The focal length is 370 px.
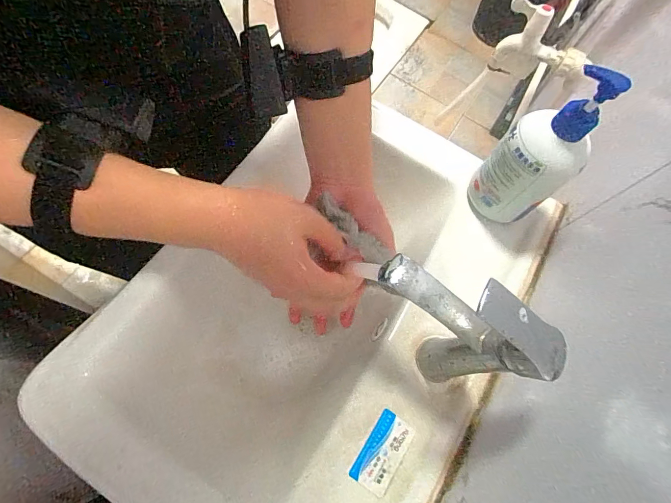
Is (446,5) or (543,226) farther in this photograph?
(446,5)

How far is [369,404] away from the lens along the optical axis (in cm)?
34.4

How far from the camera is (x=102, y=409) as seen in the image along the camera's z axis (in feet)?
1.060

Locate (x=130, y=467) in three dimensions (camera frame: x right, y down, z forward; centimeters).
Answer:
(-17.2, 18.1, 30.8)

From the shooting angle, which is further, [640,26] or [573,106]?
[640,26]

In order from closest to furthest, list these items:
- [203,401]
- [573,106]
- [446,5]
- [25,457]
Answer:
[573,106] → [203,401] → [25,457] → [446,5]

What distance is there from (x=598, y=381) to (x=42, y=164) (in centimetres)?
51.3

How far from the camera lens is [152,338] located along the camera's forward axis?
1.230 ft

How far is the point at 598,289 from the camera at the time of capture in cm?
38.1

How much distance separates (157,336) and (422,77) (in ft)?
4.346

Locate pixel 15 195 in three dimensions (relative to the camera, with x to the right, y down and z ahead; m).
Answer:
(-0.218, -0.038, 0.253)

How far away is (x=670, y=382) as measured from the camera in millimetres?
308

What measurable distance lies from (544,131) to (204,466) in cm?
43.1

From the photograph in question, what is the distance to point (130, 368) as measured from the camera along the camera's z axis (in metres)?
0.350

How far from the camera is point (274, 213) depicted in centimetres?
28.8

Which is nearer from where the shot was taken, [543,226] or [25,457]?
[543,226]

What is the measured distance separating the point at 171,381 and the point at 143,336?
0.177 ft

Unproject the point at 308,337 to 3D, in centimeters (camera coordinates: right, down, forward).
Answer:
(-3.5, 10.9, 47.0)

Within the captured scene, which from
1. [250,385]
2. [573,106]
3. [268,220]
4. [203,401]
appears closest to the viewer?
[268,220]

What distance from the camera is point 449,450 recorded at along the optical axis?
0.339 meters

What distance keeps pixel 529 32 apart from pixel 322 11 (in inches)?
15.98

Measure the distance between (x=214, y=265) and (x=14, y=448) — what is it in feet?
1.516

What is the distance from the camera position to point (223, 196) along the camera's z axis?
0.903 feet
